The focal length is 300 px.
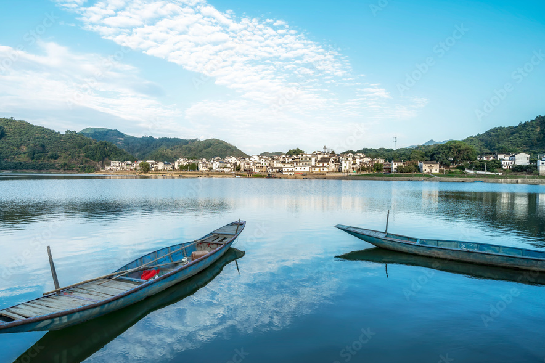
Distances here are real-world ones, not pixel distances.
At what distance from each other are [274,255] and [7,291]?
30.8ft

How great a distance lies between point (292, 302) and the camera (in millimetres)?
8618

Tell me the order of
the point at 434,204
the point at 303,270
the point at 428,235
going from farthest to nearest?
the point at 434,204 → the point at 428,235 → the point at 303,270

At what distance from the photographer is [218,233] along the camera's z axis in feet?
46.8

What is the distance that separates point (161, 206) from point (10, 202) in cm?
1476

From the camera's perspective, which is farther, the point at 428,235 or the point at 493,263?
the point at 428,235

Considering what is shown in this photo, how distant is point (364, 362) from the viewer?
6.09 m

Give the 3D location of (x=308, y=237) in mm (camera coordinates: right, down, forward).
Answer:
(1999, 3156, 16695)

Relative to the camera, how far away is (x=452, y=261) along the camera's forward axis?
1259 cm

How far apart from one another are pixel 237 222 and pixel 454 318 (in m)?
12.2

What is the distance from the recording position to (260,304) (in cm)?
853

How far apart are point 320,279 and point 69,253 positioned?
1082cm

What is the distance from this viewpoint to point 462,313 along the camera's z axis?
27.2 ft

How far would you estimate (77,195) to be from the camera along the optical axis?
1376 inches

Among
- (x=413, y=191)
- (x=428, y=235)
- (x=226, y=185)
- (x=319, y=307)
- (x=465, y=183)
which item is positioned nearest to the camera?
(x=319, y=307)

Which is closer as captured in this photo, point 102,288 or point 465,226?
point 102,288

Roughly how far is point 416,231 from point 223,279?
1320cm

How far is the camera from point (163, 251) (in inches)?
436

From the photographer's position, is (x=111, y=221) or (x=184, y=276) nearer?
(x=184, y=276)

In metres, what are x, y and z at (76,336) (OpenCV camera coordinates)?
(-4.56, 3.62, 6.79)

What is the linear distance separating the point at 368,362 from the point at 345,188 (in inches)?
2052

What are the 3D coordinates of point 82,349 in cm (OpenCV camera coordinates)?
(-417, 368, 641)

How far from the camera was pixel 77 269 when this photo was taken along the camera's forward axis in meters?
10.9
